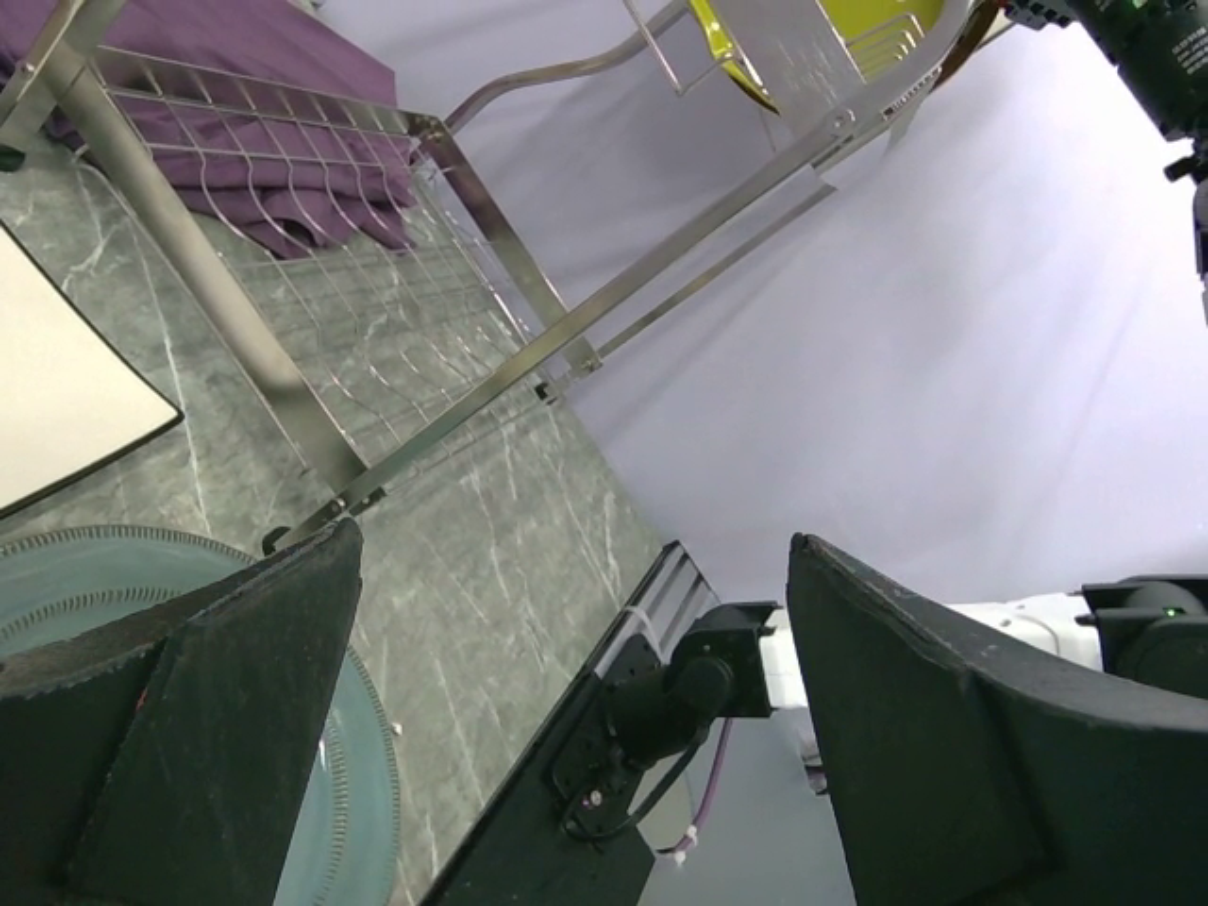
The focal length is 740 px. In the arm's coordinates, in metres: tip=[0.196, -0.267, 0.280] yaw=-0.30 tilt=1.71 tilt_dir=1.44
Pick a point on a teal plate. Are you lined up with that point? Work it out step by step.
Teal plate: at (72, 580)
Going straight down, the gripper lands at: (5, 889)
Offset right in the image ≈ -0.048 m (as if seen from straight overhead; perspective puts the point's pixel right of the landing spot)
Offset up in the image ≈ 0.089 m
Image right, in the arm's axes = (cos(yaw), sin(yaw)) = (cos(-0.30), sin(-0.30)) = (0.955, -0.296)
Image up, in the arm's axes = (-sin(yaw), cos(yaw)) = (0.296, 0.955)
Move = offset right * image right + offset up * image up = -0.048 * (0.955, -0.296) + 0.089 * (0.296, 0.955) = (-0.019, 0.099) m
New position = tip + move = (0.196, -0.267) + (-0.019, 0.099) = (0.177, -0.168) m
Length of the move = sqrt((-0.019)^2 + 0.099^2) = 0.101 m
Lined up (within 0.02 m)? 0.101 >= 0.02, so no
